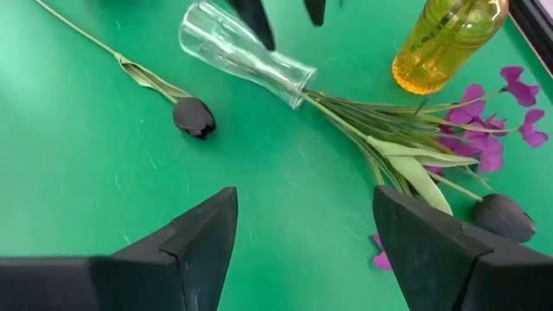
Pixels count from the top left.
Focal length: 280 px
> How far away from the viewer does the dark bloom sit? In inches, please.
10.6
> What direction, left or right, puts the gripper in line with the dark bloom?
left
